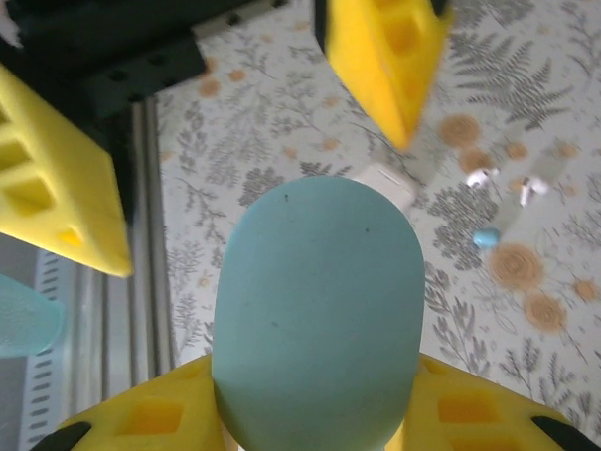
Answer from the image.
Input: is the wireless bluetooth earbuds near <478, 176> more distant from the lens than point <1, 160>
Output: yes
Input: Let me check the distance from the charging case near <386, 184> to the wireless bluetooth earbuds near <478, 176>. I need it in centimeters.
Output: 8.1
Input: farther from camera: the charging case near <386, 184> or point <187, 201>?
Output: point <187, 201>
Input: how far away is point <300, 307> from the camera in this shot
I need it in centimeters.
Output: 7.2
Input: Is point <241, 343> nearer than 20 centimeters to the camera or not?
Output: yes
